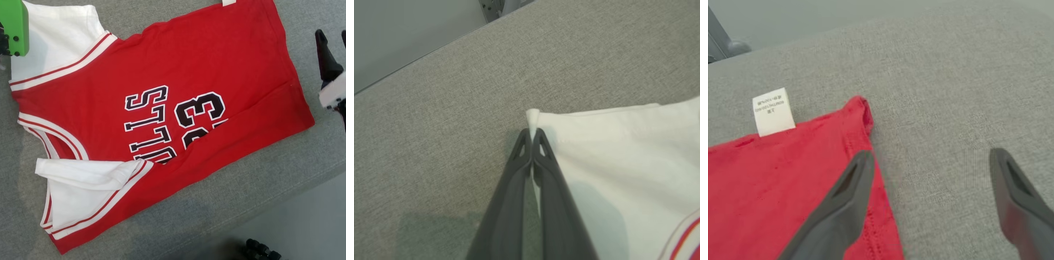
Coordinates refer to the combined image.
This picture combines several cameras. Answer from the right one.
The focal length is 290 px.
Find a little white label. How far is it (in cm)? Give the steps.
Position in the image: (772, 111)
Opposite edges: (767, 93), (778, 132)
Size in pixels = sqrt((778 - 767)**2 + (132 - 93)**2) = 41 px
True size ~ 3.1 cm
Distance from the camera = focal length * true size / size in pixels = 290 * 3.1 / 41 = 21.9 cm
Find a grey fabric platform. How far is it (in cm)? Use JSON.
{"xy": [1016, 99], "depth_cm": 23.4}
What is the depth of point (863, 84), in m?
0.259
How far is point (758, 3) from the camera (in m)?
0.551
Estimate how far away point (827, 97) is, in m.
0.250
